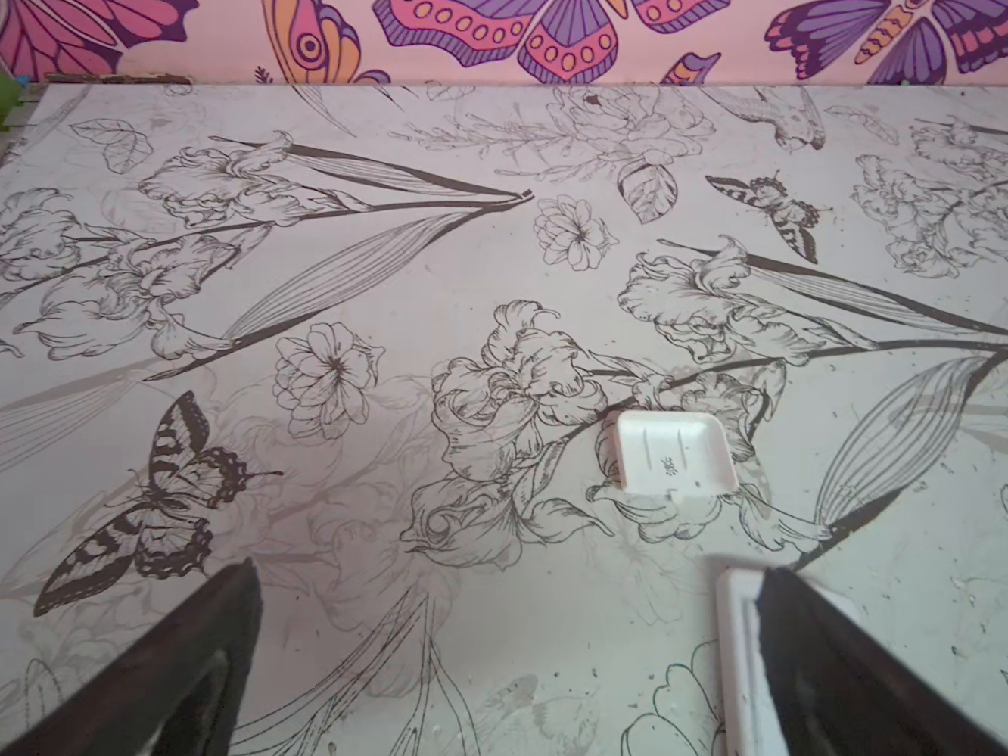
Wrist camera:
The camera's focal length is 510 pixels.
Operator: If the long remote were slid sideways to the nearer side edge of the photo, which edge would it reach, right or left?
Robot: Right.
Operator: If you pull the long remote toward the centre of the photo, on which side of it are you, right or left?
Robot: Left.
